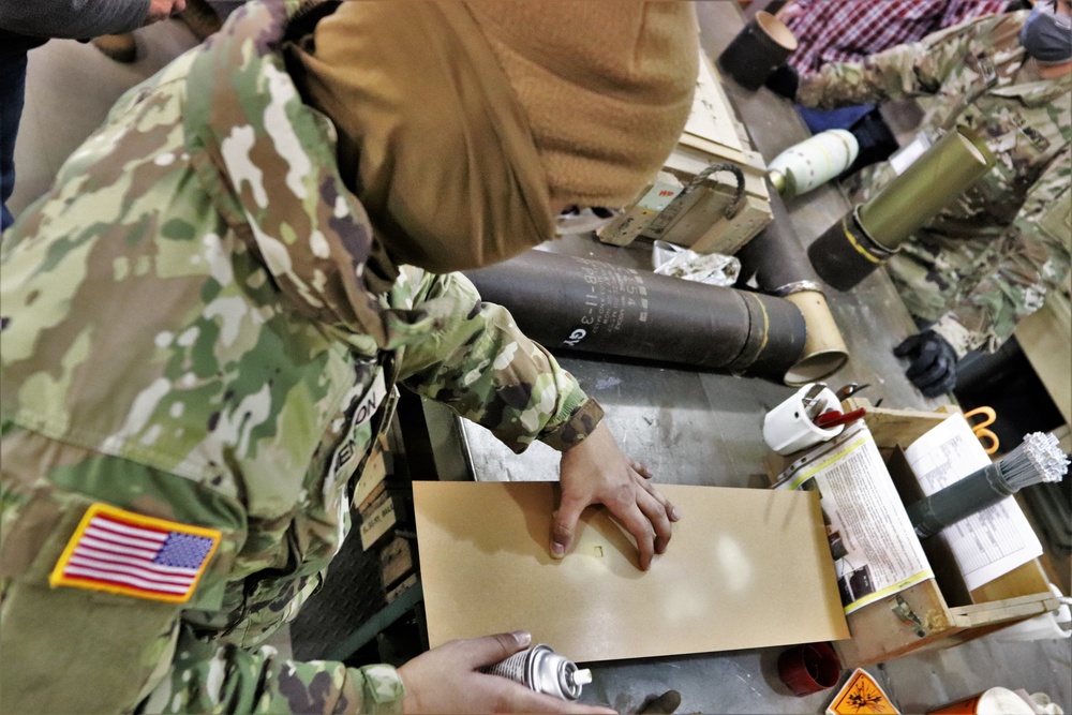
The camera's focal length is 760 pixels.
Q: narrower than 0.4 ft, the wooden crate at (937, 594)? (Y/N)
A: N.
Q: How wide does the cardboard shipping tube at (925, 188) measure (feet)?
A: 0.4 ft.
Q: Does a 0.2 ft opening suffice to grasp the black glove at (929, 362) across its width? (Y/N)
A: N.
